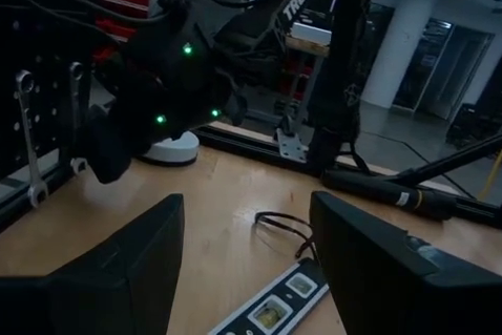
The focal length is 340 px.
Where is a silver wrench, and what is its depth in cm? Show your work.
Location: (37, 193)
Opposite edges: (25, 70), (38, 203)
Size in the image = √((38 − 25)² + (203 − 70)²) = 134 px
Physical size ≈ 14.0 cm
Distance from the camera = focal length × physical size ÷ size in the image = 340 × 14.0 ÷ 134 = 35.5 cm
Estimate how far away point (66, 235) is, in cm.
33.7
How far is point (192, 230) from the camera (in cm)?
39.8
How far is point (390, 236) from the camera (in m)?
0.07
